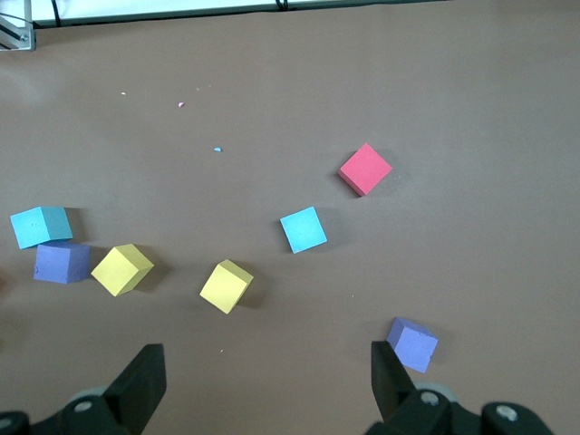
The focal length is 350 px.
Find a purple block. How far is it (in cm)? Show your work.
Pixel: (412, 344)
Edge pixels: (387, 335), (432, 354)
Size in the image = √((432 − 387)² + (354 − 335)²) = 49 px
Actual size ≈ 7.6 cm
Distance from the camera = focal length × actual size ÷ size in the image = 350 × 7.6 ÷ 49 = 54.3 cm
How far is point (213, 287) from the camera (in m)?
0.576
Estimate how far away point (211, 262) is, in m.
0.638
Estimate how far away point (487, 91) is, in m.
0.596
